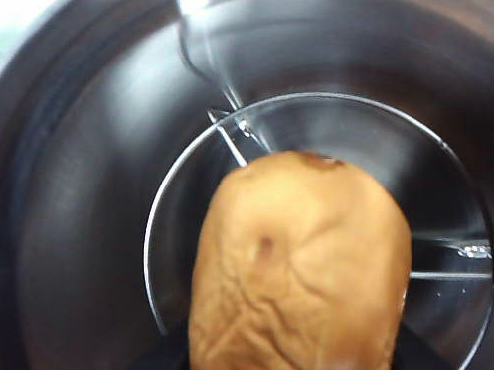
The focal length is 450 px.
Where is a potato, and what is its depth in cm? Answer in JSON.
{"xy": [302, 268], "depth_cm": 8.0}
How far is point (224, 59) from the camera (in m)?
0.169
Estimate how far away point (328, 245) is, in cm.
8.2
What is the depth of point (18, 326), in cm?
12.7
